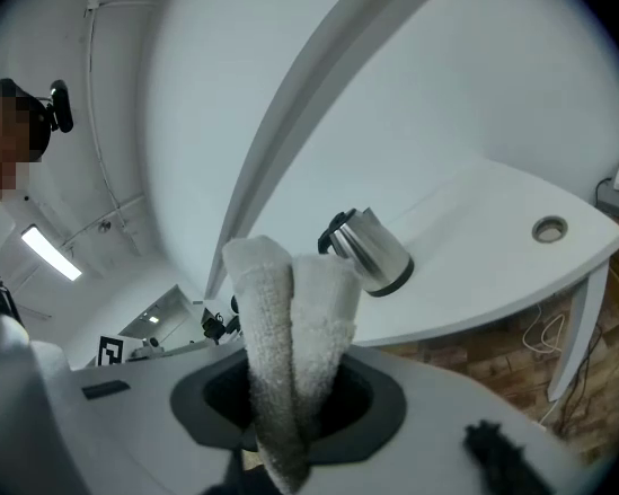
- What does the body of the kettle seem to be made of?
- It seems to be made of shiny metal, probably stainless steel.
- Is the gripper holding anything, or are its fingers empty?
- Nothing that can be seen
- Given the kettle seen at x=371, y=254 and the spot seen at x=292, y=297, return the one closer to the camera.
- The spot seen at x=292, y=297.
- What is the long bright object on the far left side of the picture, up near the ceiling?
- It is a lit ceiling light.
